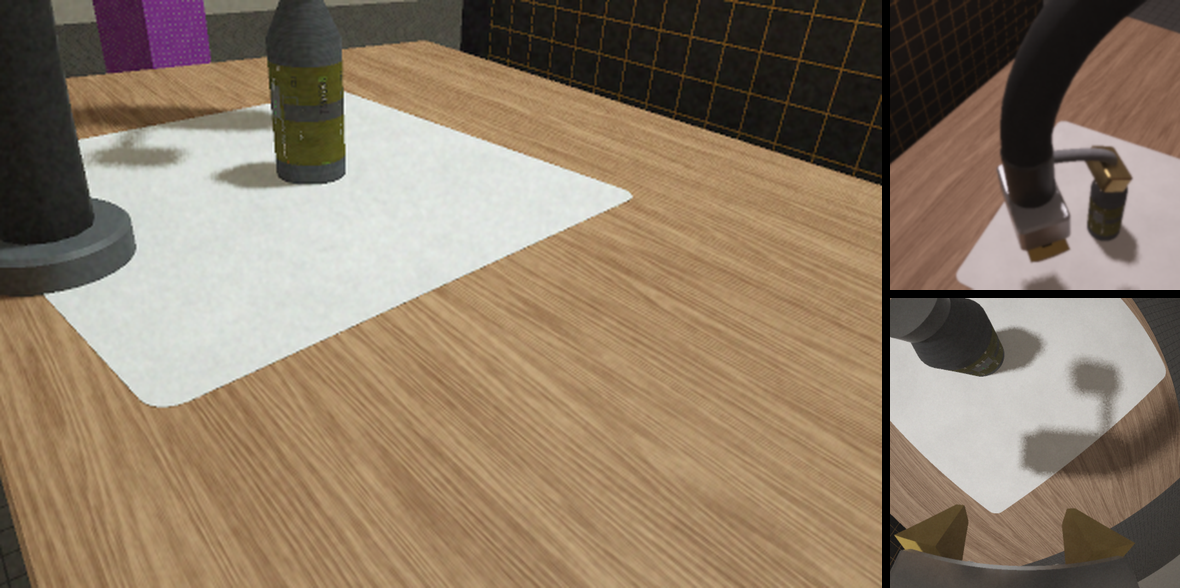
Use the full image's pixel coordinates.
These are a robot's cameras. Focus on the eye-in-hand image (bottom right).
How far ahead, along the approach direction, is the bottle from the gripper fingers? Reply in plain English. Still 0.6 centimetres.
Before grasping, in my camera's picture, do I need to go up or down to point straight at the bottle? Reply in plain English. Go up.
In order to align with the bottle, should the arm translate left or right? Reply in plain English. Should be left.
